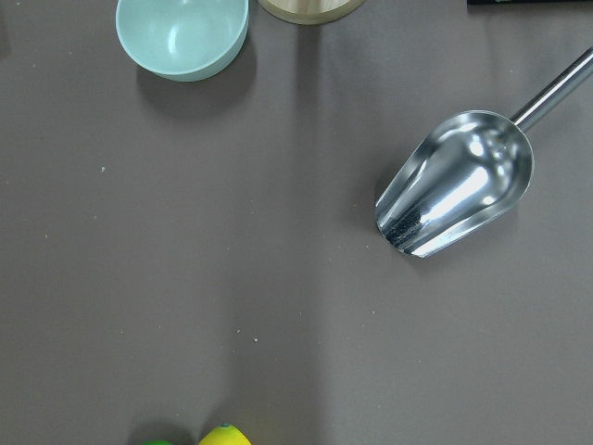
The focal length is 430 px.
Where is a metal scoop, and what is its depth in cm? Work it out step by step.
Location: (468, 171)
Opposite edges: (469, 111), (521, 195)
Apparent span = sqrt((521 - 469)^2 + (195 - 111)^2) = 99 px
Real span ≈ 8.9 cm
Depth = focal length * real span / apparent span = 430 * 8.9 / 99 = 38.7 cm
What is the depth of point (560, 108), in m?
0.416
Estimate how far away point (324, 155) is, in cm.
44.0
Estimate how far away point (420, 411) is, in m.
0.396
